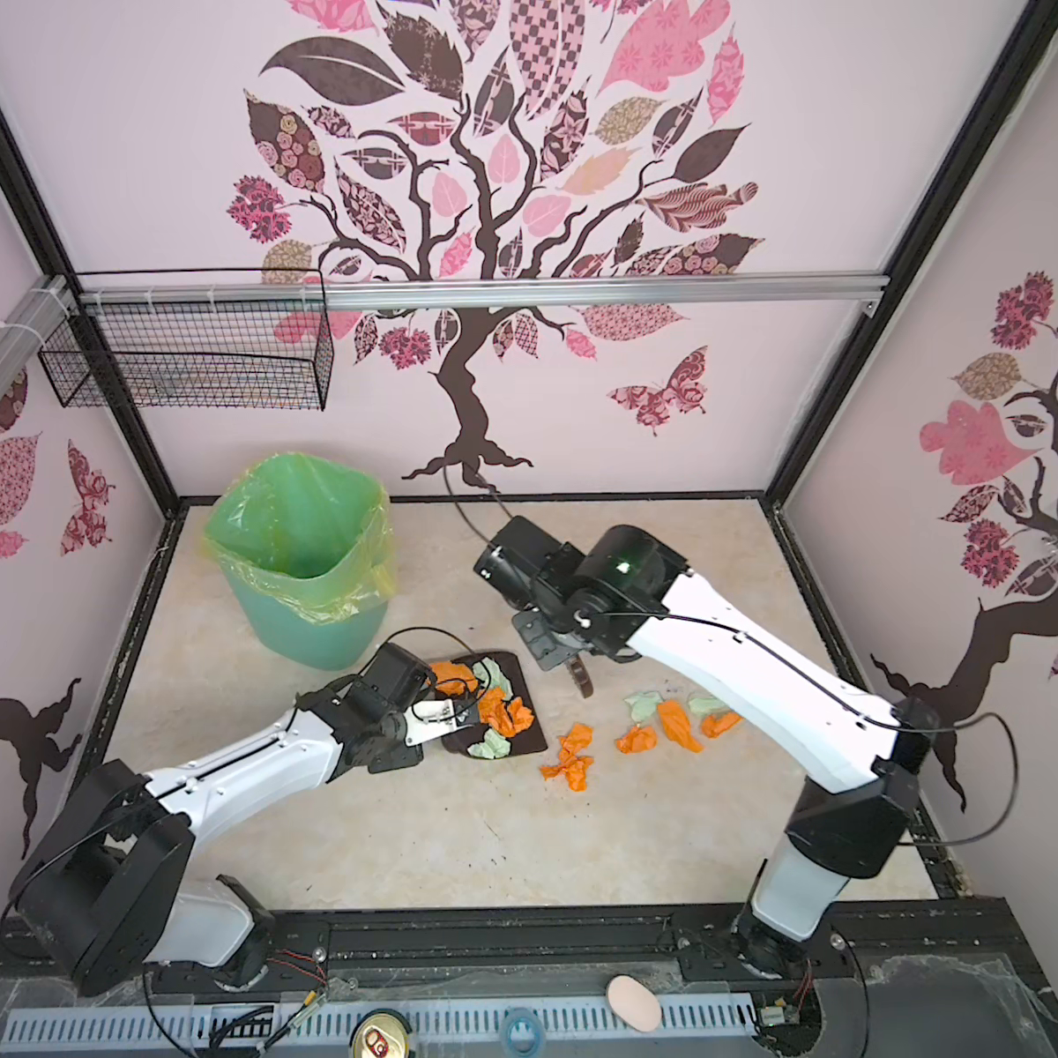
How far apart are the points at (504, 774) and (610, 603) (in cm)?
50.8
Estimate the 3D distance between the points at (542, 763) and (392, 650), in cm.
34.6
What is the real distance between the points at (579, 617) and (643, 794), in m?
0.516
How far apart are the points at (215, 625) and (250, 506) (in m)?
0.256
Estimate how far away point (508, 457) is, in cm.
122.1
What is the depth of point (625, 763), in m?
0.907
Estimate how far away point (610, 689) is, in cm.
97.7
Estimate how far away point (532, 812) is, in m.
0.867
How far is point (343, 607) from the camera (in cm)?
84.0
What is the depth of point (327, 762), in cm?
58.8
